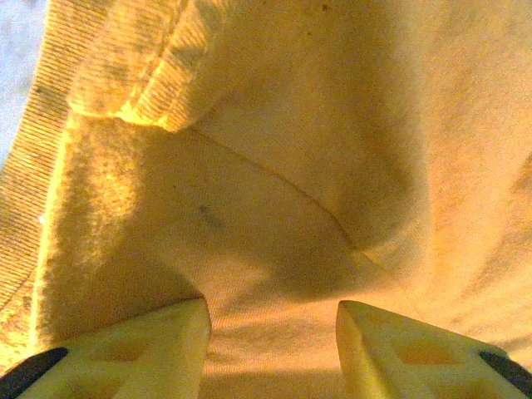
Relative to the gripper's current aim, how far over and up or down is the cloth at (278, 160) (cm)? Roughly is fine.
0 to the right; 5 up
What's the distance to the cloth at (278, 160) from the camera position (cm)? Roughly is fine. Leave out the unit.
8
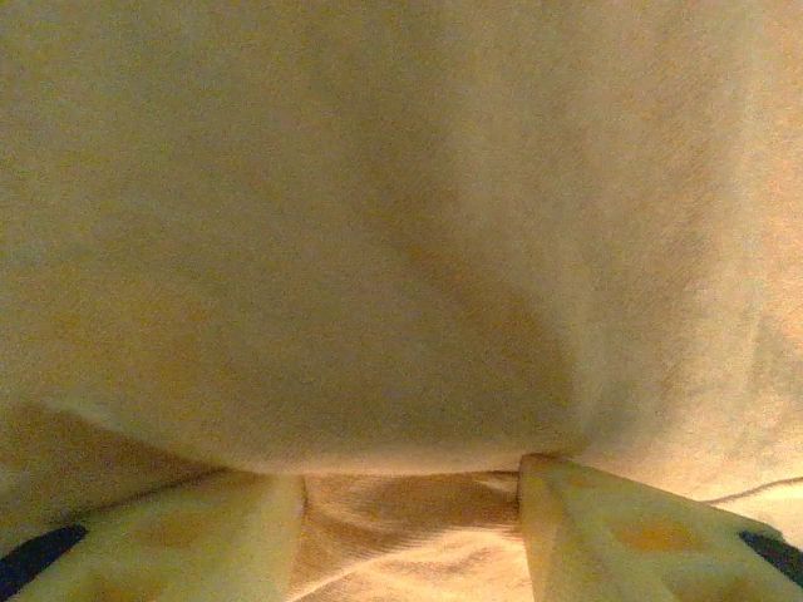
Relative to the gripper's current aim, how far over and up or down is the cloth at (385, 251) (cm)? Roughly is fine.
0 to the left; 5 up
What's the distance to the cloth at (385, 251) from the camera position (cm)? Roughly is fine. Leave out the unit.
7
